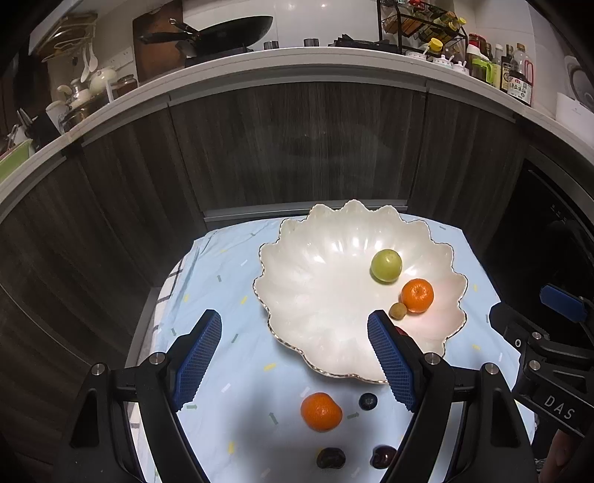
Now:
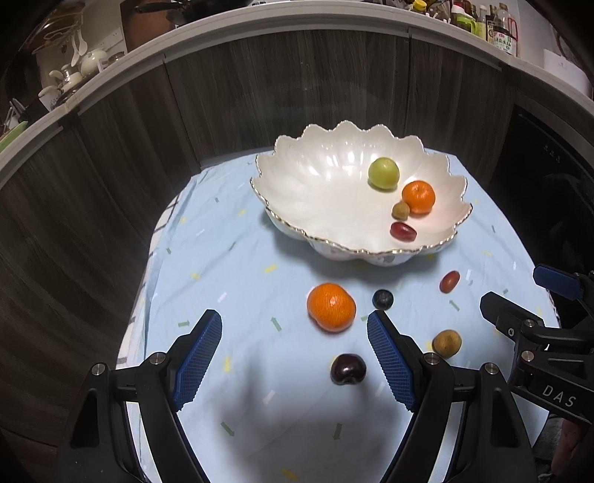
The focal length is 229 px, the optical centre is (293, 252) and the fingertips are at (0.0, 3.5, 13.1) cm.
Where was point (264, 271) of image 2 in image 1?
[264, 369]
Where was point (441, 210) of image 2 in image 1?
[438, 310]
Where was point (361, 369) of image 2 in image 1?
[341, 460]
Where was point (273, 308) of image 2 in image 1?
[271, 404]
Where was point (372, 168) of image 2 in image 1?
[376, 261]
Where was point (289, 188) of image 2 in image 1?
[291, 280]
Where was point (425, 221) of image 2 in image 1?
[421, 320]
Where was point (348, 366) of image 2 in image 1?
[331, 457]
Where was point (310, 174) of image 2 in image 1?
[314, 261]
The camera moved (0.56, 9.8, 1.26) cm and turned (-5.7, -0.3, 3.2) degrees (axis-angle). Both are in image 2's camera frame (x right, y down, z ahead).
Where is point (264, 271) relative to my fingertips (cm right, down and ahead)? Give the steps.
Same point in image 1: (264, 369)
Lens distortion: too large to triangulate
Estimated depth: about 25.4 cm
Right of the camera = (x - centre x) * depth / focal length = (264 - 293) * 25.4 / 229 = -3.2 cm
Down from the camera = (y - centre y) * depth / focal length = (271 - 252) * 25.4 / 229 = 2.1 cm
From the fingertips = (right, down, depth) - fingertips = (-3.2, 2.1, 25.4) - (0.0, 3.5, 13.1) = (-3.2, -1.4, 12.3) cm
Would closing now pinch that exact spot? no
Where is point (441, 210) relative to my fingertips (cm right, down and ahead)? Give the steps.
Same point in image 1: (438, 310)
Lens distortion: too large to triangulate
Estimated depth: about 25.3 cm
Right of the camera: about 19.5 cm
Down from the camera: about -5.5 cm
From the fingertips = (right, down, depth) - fingertips = (19.5, -5.5, 25.3) - (0.0, 3.5, 13.1) = (19.5, -9.0, 12.2) cm
Would closing now pinch that exact spot? no
